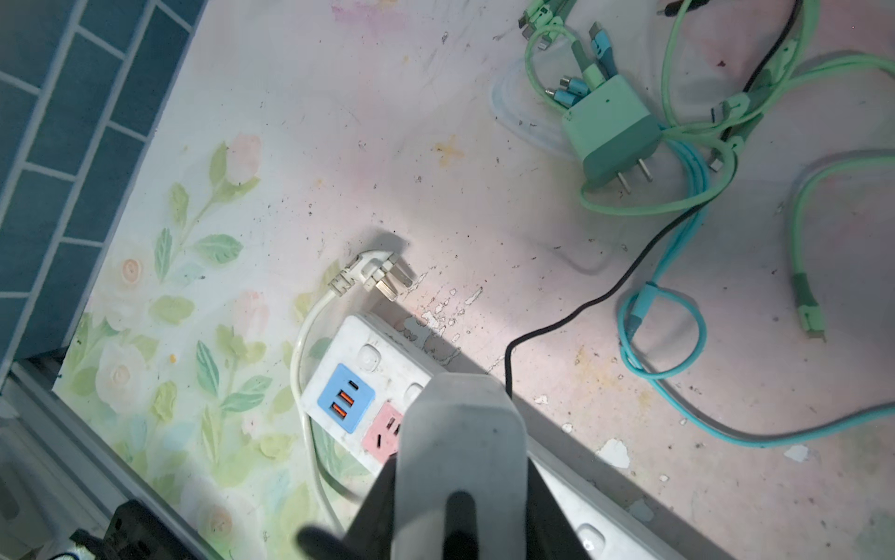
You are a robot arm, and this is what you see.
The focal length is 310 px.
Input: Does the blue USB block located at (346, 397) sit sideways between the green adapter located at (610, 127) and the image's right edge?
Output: no
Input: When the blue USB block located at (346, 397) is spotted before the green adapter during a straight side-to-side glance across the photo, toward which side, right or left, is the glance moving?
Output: right
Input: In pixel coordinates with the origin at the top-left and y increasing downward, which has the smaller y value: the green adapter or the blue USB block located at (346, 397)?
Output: the green adapter
